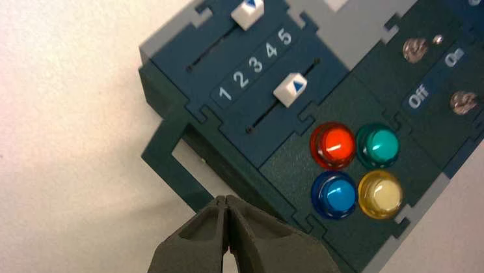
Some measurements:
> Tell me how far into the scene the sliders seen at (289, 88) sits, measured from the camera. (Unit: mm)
177 mm
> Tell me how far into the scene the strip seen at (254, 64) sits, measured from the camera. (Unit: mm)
191 mm
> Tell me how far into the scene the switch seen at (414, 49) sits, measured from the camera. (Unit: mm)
207 mm
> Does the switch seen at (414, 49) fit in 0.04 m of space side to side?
yep
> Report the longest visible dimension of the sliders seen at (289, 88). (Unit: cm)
2 cm
